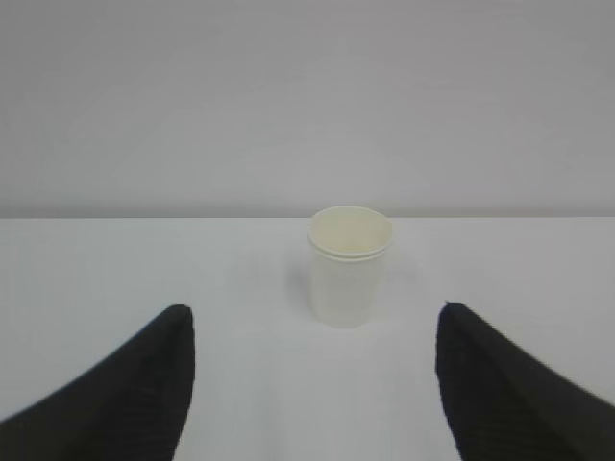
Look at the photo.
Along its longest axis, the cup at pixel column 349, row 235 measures 10.5cm.
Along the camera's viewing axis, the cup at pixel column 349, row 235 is 41.0cm out.
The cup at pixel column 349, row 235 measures 5.7cm across.
